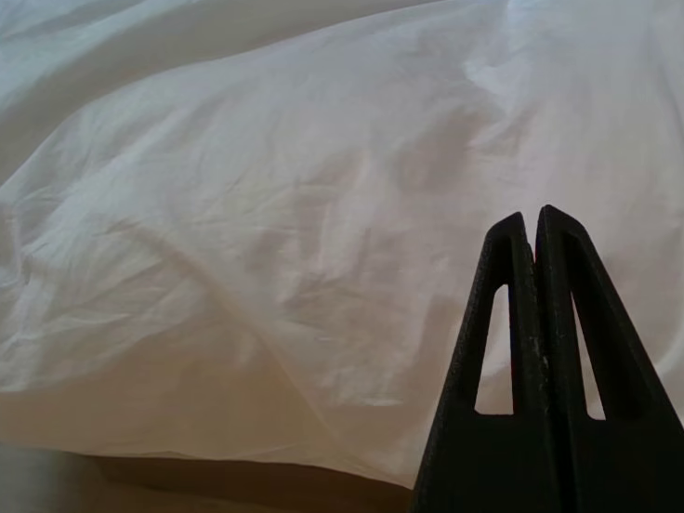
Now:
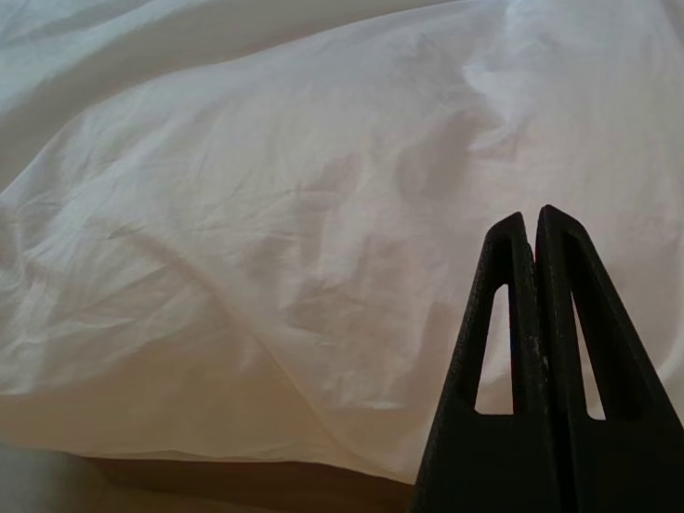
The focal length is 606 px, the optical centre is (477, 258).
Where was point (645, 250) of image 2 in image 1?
[647, 244]
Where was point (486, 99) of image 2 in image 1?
[487, 95]
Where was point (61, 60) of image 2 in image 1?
[60, 56]
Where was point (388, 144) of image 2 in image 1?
[387, 139]
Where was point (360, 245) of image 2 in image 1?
[359, 240]
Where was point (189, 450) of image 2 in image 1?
[187, 447]
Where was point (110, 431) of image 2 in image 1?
[107, 428]
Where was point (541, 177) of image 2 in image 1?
[542, 172]
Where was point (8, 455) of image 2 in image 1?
[7, 455]
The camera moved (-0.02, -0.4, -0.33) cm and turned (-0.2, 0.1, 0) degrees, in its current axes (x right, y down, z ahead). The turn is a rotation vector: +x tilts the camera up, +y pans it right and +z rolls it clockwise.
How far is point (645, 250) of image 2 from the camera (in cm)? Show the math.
Same point in image 1: (647, 244)
Lens distortion: small
With the camera's turn undone = (647, 244) rotated by (0.2, -0.1, 0) degrees = (646, 242)
Shift in y = 242 - 250 = -8 px, too small to triangulate
Depth by eye ≈ 33.5 cm
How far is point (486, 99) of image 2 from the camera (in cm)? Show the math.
Same point in image 1: (487, 95)
Lens distortion: small
With the camera's turn undone = (487, 95) rotated by (0.2, -0.1, 0) degrees = (486, 93)
Shift in y = 93 - 99 = -6 px, too small to triangulate
Depth by eye ≈ 43.4 cm
